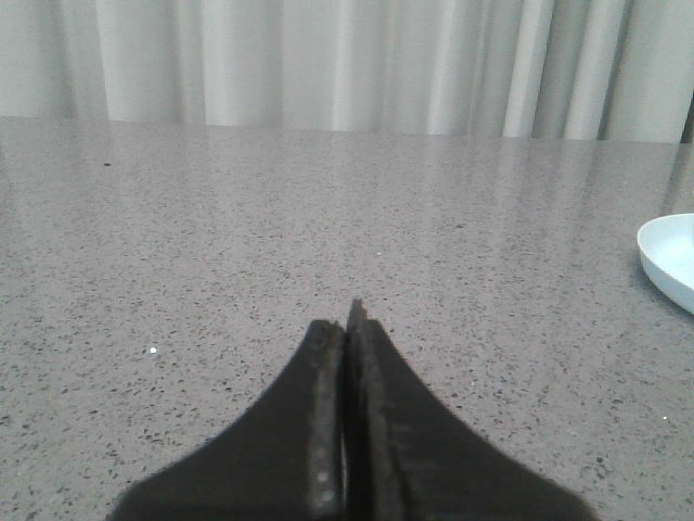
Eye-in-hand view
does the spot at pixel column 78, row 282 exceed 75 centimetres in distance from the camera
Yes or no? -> no
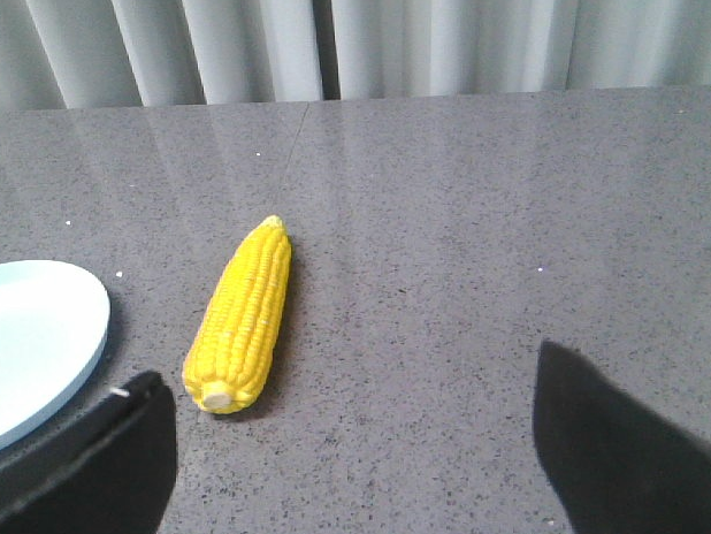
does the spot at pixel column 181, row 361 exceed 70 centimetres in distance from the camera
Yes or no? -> no
